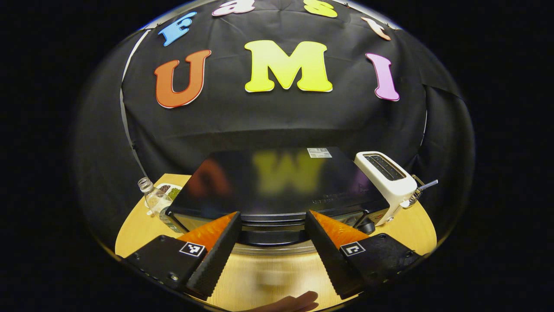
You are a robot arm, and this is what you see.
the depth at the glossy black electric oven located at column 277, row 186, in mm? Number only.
190

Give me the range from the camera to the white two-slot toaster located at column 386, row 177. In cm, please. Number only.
23.1

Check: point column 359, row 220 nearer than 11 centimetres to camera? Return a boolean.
False

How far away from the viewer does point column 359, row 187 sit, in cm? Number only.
17.5

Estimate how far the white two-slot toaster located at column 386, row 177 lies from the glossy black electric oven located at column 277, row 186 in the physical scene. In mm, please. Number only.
249

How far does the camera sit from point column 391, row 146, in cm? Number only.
49.6

